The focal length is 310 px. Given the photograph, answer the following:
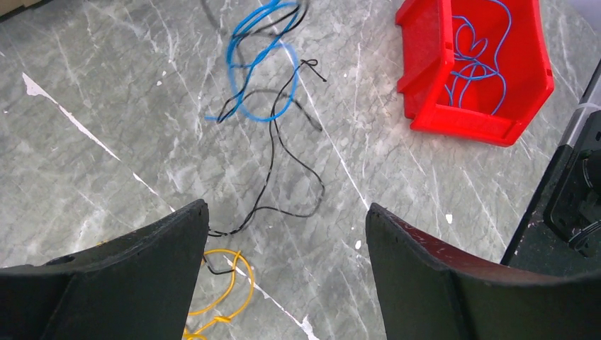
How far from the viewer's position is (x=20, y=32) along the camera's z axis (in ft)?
0.803

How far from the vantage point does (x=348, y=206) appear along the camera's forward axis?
0.285 m

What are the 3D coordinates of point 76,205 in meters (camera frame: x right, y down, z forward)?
(-0.167, 0.025, 0.227)

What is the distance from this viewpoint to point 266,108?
0.287 meters

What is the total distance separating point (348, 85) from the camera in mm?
317

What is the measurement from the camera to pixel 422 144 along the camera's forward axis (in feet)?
1.064

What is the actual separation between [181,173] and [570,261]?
0.421 m

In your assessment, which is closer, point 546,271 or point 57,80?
point 57,80

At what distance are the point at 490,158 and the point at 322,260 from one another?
231 millimetres

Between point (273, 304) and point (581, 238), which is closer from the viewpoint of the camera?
point (273, 304)

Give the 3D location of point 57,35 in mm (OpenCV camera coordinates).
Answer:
(-201, -113, 252)

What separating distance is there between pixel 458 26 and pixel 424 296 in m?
0.393

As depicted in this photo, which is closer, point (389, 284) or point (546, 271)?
point (389, 284)

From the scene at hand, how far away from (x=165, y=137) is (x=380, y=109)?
21.1 cm

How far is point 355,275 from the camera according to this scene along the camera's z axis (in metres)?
0.271

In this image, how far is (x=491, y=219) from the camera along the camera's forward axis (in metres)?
0.325

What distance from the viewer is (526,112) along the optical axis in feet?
0.978

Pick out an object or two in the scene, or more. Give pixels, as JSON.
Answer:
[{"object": "yellow-orange wire", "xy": [228, 291]}, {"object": "long black wire", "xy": [273, 156]}]
